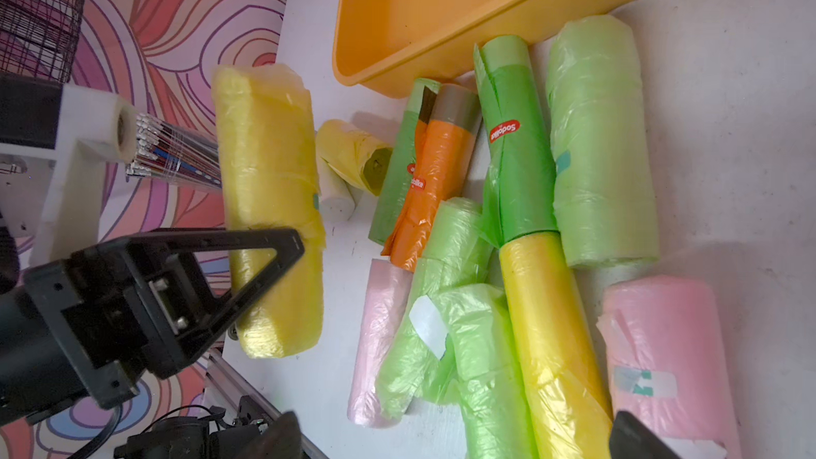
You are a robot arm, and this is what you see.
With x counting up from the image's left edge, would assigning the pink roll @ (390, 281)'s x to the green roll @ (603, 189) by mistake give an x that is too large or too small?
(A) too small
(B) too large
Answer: A
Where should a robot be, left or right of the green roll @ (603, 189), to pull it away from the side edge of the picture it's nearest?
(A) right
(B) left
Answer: B
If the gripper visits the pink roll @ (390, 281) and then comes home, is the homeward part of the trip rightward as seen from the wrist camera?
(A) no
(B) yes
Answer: B
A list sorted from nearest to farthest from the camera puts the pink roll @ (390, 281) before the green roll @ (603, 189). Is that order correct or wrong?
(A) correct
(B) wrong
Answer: B
